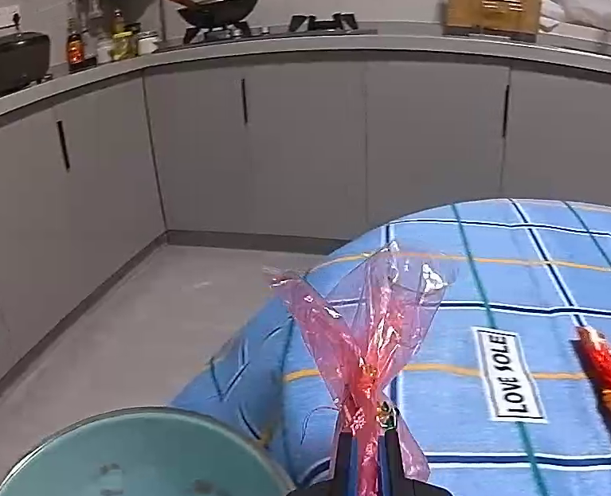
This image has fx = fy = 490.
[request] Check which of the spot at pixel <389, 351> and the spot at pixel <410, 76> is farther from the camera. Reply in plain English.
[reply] I'd go with the spot at pixel <410, 76>.
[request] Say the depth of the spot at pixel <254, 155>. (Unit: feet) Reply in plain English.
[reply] Depth: 5.5 feet.
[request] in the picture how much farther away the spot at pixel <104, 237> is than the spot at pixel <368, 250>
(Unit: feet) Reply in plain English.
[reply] by 3.7 feet
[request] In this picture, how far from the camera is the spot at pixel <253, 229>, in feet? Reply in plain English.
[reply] It's 5.9 feet away.
